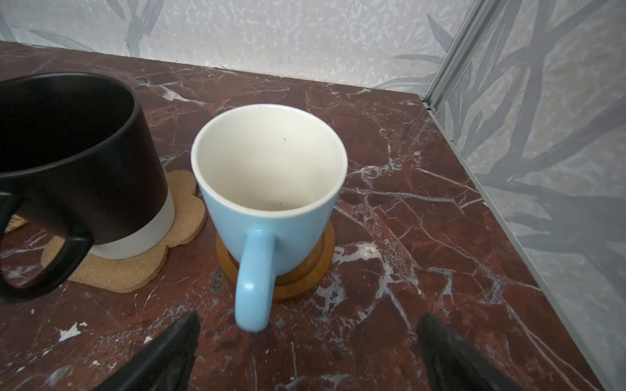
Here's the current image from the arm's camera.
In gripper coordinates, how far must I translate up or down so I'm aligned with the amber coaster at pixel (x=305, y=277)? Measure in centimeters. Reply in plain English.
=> For the arm to point straight at the amber coaster at pixel (x=305, y=277), its up/down shift in the gripper's own frame is 5.2 cm down.
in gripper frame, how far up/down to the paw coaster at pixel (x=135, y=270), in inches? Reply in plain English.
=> In the tool frame, the vertical correction needed to align with the paw coaster at pixel (x=135, y=270) is 1.6 in down.
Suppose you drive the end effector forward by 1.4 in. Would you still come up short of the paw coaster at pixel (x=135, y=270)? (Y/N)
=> Y
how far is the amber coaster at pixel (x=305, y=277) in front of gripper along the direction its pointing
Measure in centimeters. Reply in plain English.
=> Along the gripper's pointing direction, the amber coaster at pixel (x=305, y=277) lies ahead of the fingertips by 7.5 cm.
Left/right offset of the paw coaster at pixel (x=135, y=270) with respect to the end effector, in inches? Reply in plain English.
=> For the fingers to line up with the paw coaster at pixel (x=135, y=270), the hand should shift 5.2 in to the left.
